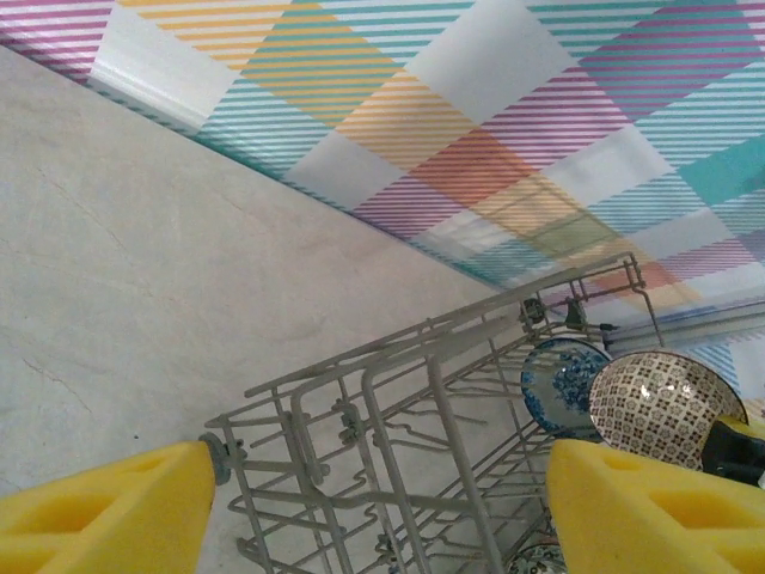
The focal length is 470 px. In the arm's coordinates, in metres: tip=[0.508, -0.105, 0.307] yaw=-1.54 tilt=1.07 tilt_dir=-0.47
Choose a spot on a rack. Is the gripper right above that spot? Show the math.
Rack: at (391, 457)
Going straight down, the gripper lands at: (75, 489)
Offset right in the picture ≈ 0.070 m
Offset up in the picture ≈ 0.010 m
Picture right, in the arm's axes = (cos(yaw), sin(yaw)) = (cos(-1.54), sin(-1.54)) = (0.031, -1.000)
Picture up, in the arm's axes = (-sin(yaw), cos(yaw)) = (1.000, 0.031)
Move = offset right × picture right + offset up × picture up = 0.070 × (0.031, -1.000) + 0.010 × (1.000, 0.031) = (0.012, -0.070) m
Target = tip + move = (0.508, -0.105) + (0.012, -0.070) = (0.520, -0.175) m
Length of the move = √(0.012² + (-0.070)²) = 0.071 m
Lined up (within 0.02 m)? 0.071 ≥ 0.02, so no
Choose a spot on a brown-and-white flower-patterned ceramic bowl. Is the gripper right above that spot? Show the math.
Brown-and-white flower-patterned ceramic bowl: at (658, 401)
Going straight down, the gripper lands at: (75, 489)
Offset right in the picture ≈ 0.388 m
Offset up in the picture ≈ 0.070 m
Picture right, in the arm's axes = (cos(yaw), sin(yaw)) = (cos(-1.54), sin(-1.54)) = (0.031, -1.000)
Picture up, in the arm's axes = (-sin(yaw), cos(yaw)) = (1.000, 0.031)
Move = offset right × picture right + offset up × picture up = 0.388 × (0.031, -1.000) + 0.070 × (1.000, 0.031) = (0.082, -0.386) m
Target = tip + move = (0.508, -0.105) + (0.082, -0.386) = (0.590, -0.491) m
Length of the move = √(0.082² + (-0.386)²) = 0.395 m
Lined up (within 0.02 m)? 0.395 ≥ 0.02, so no
